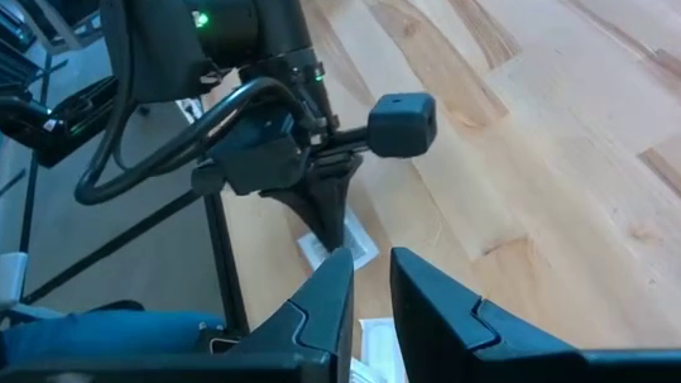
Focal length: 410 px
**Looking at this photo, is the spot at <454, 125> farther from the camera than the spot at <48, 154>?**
no

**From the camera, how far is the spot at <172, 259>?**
159.5 centimeters

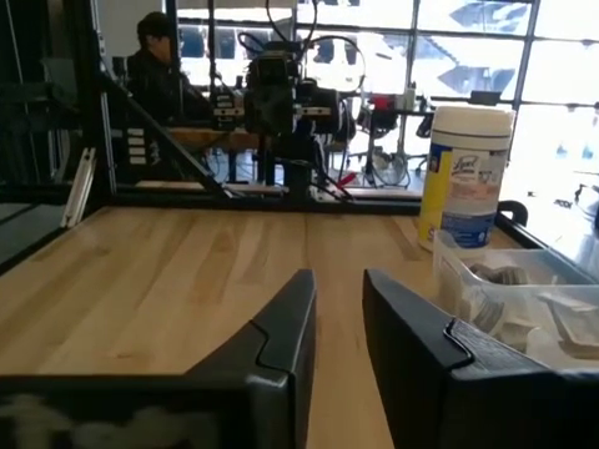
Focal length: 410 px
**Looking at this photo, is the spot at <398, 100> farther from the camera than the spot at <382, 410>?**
yes

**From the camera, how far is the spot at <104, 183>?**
73.9 centimeters

